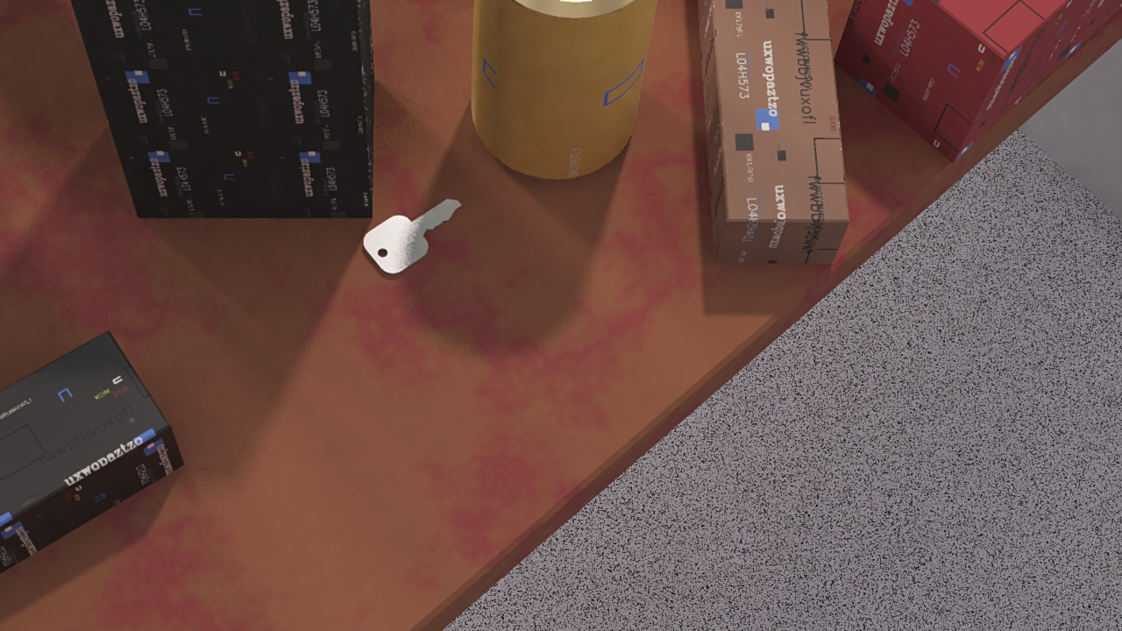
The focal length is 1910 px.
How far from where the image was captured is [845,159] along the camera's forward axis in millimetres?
766

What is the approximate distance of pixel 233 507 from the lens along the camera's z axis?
690 millimetres

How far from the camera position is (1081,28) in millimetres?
769

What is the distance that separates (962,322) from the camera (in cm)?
157.7

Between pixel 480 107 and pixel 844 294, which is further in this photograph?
pixel 844 294

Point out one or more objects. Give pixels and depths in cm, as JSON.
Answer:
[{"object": "key", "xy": [406, 238], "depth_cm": 73.6}]

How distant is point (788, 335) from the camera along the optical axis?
156.3 centimetres

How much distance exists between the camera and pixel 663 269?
0.740 metres

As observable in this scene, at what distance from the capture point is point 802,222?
2.336ft

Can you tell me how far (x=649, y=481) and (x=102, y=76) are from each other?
914 millimetres

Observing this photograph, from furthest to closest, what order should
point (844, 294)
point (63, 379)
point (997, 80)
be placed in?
point (844, 294), point (997, 80), point (63, 379)

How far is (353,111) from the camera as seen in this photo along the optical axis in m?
0.668

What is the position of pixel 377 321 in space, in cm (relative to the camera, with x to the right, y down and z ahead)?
(-7.0, 0.2, 72.4)

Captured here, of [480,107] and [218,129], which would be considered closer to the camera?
[218,129]

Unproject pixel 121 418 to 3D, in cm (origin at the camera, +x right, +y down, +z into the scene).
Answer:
(-15.2, 3.6, 66.0)

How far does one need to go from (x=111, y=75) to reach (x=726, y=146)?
22.9 centimetres

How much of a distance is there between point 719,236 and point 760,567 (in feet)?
2.585

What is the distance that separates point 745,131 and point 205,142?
202 mm
